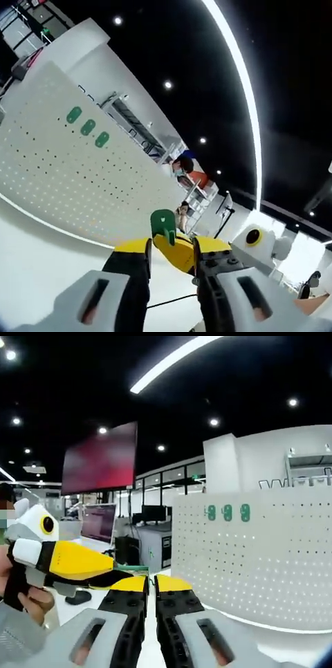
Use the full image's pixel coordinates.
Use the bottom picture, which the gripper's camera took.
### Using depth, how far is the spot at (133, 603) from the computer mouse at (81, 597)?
approx 47.0 centimetres

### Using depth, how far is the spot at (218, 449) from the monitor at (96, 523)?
approx 265.9 centimetres

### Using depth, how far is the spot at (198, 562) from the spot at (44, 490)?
approx 574.0 centimetres

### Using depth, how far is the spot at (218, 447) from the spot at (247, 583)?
approx 283.7 centimetres

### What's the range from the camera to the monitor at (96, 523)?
It's roughly 80.2 centimetres from the lens.

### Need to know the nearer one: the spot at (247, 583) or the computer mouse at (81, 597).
Pretty sure it's the spot at (247, 583).

